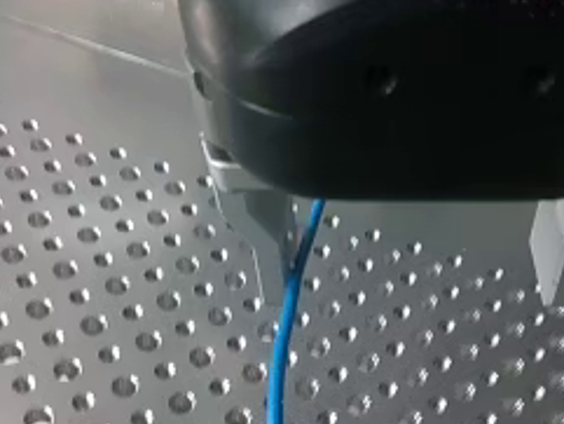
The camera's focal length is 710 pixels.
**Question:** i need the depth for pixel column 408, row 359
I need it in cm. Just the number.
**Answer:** 27.6

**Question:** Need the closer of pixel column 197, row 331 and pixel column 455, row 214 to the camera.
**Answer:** pixel column 197, row 331

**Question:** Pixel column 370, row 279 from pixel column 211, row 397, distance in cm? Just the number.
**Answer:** 8.9

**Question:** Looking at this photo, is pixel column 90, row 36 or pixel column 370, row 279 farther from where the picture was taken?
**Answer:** pixel column 90, row 36

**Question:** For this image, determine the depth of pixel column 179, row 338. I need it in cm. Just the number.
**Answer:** 26.7

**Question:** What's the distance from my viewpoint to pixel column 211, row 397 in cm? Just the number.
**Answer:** 25.1

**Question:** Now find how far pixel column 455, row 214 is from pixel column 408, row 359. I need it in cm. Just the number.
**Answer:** 9.6

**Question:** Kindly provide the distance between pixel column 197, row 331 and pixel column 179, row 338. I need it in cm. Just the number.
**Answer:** 0.7

